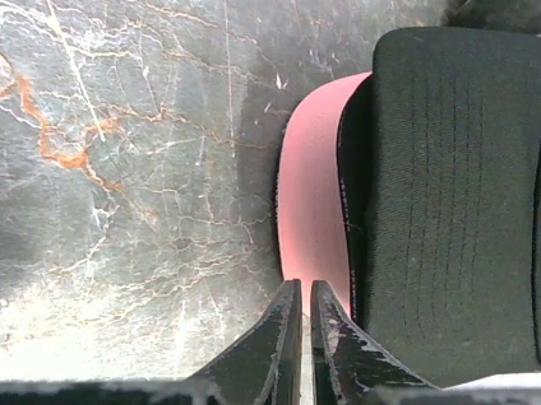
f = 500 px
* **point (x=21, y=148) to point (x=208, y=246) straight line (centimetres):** 8.8
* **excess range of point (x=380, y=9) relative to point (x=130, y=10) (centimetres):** 21.2
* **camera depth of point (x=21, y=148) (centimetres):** 14.1
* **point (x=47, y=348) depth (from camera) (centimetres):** 14.9
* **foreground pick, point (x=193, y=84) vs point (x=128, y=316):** point (x=128, y=316)
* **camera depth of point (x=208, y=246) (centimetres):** 21.2
